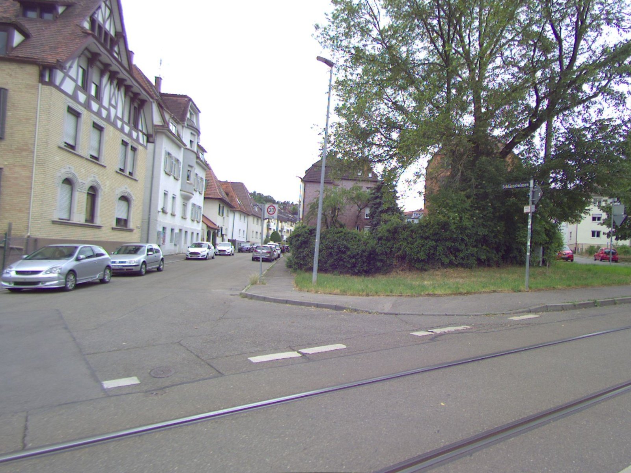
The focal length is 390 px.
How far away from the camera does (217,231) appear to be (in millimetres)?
54604

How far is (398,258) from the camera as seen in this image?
17.6 metres

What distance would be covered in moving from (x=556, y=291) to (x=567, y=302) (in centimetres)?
146

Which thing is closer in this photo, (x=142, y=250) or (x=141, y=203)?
(x=142, y=250)

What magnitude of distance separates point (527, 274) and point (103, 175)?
21440 mm

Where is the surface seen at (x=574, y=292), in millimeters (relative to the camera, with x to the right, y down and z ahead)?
(7287, 1511, 10743)

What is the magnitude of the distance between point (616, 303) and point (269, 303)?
8947 mm

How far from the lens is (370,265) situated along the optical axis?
60.6 feet

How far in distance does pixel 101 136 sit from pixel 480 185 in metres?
19.6

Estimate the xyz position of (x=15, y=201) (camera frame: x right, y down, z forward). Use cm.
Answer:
(-1246, -141, 1648)

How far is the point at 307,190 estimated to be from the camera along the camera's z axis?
63.7 m

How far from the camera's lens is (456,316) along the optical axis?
8.05m

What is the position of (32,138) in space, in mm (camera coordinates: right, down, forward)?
(-11826, -3950, 16573)

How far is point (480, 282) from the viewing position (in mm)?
11619

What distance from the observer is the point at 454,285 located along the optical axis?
11053 millimetres

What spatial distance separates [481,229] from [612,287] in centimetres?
518

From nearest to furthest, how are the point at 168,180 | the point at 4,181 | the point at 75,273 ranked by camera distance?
the point at 75,273 → the point at 4,181 → the point at 168,180

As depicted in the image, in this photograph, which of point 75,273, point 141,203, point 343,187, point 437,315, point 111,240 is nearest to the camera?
point 437,315

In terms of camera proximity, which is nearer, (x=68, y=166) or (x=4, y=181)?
(x=4, y=181)

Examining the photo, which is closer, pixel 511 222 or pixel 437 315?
pixel 437 315

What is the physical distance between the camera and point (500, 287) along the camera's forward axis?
434 inches

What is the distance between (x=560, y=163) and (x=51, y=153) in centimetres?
2206

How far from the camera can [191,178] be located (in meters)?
37.2
